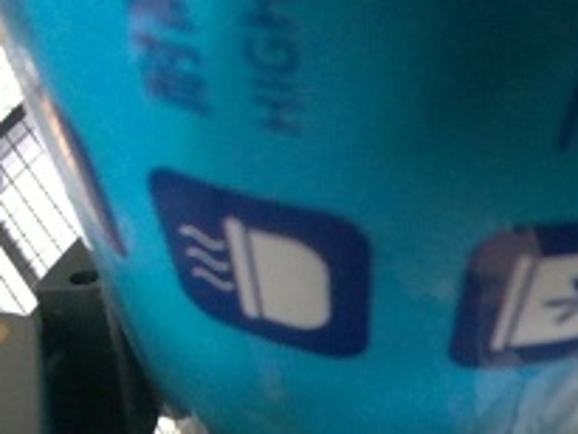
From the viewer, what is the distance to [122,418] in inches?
3.31

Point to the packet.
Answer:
[370,181]

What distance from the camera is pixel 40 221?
0.331 m

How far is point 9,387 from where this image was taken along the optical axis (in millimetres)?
67

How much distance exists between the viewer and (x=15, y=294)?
0.338 meters

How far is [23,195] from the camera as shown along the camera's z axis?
13.05 inches

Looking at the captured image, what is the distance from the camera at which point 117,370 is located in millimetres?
81
